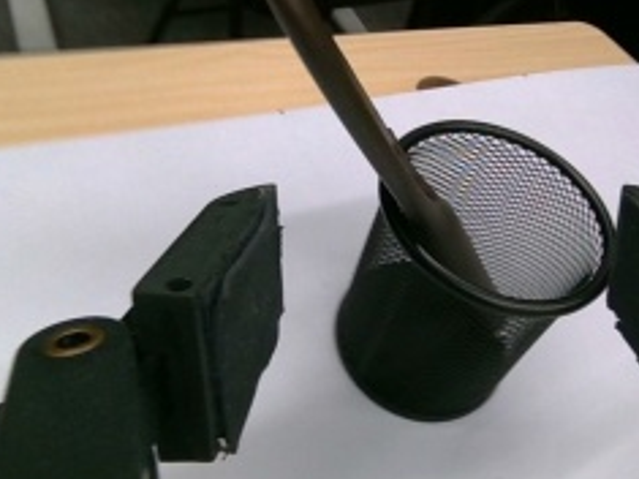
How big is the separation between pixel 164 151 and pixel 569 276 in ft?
0.713

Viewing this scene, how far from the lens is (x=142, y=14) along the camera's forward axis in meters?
1.482

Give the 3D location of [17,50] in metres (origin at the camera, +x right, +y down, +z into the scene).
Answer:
(-0.619, -0.395, 1.327)

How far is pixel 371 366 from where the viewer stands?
245 millimetres

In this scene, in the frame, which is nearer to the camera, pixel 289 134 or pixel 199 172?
pixel 199 172

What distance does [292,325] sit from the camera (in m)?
0.274

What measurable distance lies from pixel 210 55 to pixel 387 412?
278 mm

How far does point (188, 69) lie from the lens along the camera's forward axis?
0.404 metres

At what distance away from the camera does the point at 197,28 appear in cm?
143.3

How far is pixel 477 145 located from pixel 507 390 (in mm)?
118

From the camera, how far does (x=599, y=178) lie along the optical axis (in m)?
0.382

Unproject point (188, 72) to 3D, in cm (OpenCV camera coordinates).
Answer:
(-8.3, -11.0, 40.3)

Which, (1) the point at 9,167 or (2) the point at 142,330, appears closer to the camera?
(2) the point at 142,330

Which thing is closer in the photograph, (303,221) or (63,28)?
(303,221)

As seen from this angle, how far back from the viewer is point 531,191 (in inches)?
9.29

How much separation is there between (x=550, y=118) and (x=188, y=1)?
48.30 inches

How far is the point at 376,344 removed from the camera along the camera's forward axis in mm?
234

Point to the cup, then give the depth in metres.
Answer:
(420, 336), 0.212 metres
